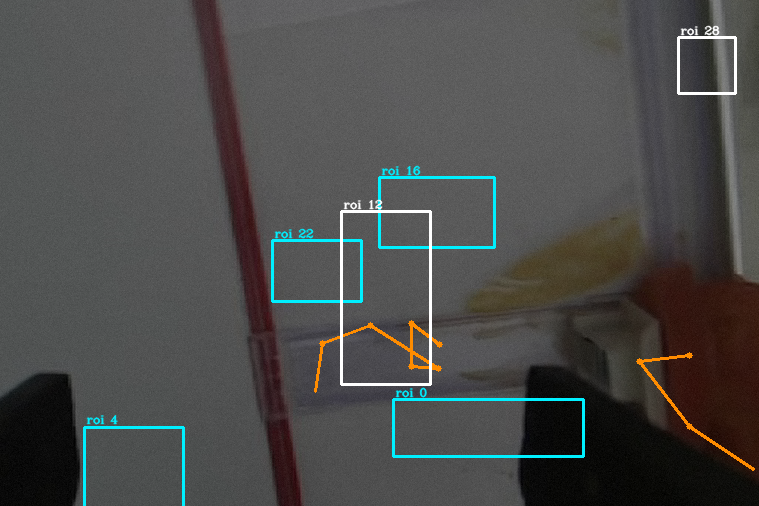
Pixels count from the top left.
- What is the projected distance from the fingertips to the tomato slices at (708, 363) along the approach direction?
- Approx. 11.0 cm.
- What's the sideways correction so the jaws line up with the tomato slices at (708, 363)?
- Right by 13.8 cm.
